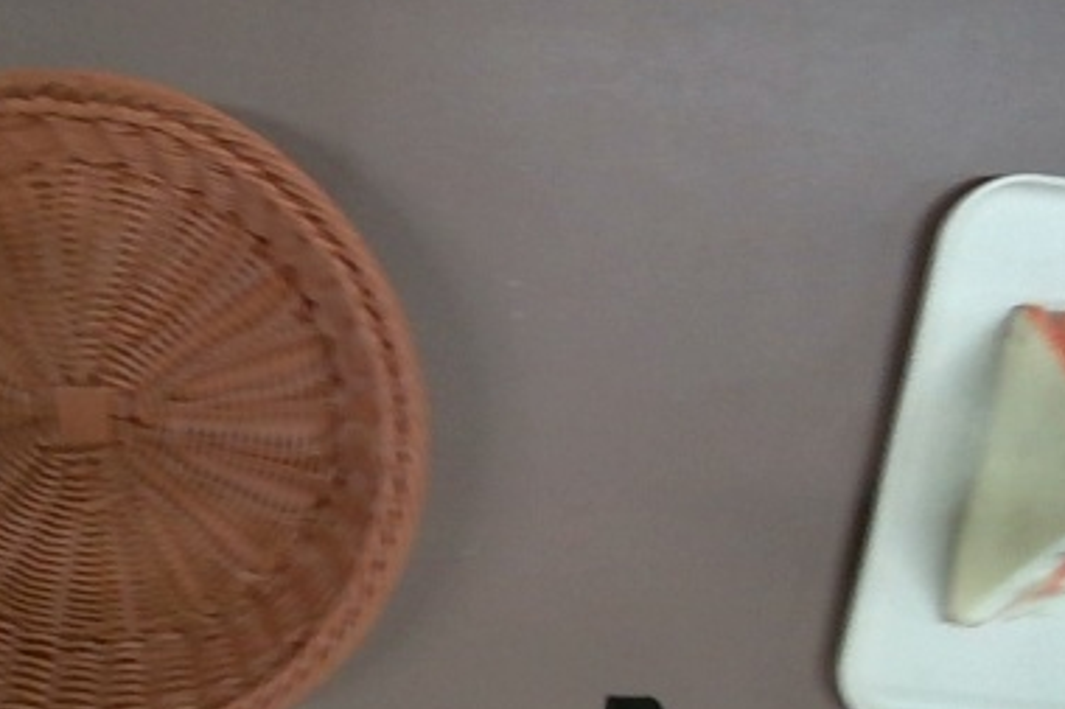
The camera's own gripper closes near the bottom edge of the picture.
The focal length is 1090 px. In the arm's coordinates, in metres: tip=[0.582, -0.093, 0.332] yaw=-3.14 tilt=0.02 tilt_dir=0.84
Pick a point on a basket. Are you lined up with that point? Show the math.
Basket: at (68, 402)
Where the gripper would land: (349, 357)
Offset right in the picture ≈ -0.125 m
Offset up in the picture ≈ -0.025 m
Picture right, in the arm's axes = (cos(yaw), sin(yaw)) = (cos(-3.14), sin(-3.14)) = (-1.000, -0.002)
Picture up, in the arm's axes = (-sin(yaw), cos(yaw)) = (0.002, -1.000)
Move = offset right × picture right + offset up × picture up = -0.125 × (-1.000, -0.002) + (-0.025) × (0.002, -1.000) = (0.125, 0.025) m
Target = tip + move = (0.582, -0.093) + (0.125, 0.025) = (0.707, -0.068) m
Length of the move = √(0.125² + 0.025²) = 0.127 m
Lined up (within 0.02 m)? 0.127 ≥ 0.02, so no
